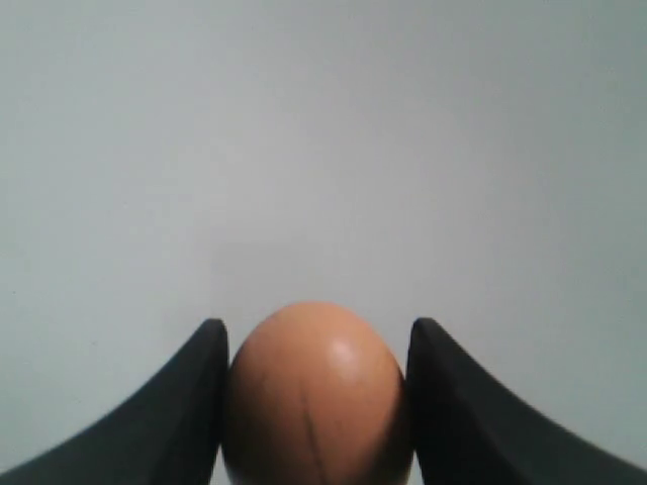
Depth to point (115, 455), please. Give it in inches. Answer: 2.6 in
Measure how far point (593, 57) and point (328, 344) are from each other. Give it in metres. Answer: 0.417 m
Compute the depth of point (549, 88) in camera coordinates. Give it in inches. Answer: 15.7 in
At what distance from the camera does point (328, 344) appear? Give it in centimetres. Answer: 9.7 cm
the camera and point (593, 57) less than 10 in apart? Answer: no
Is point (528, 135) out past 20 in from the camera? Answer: no
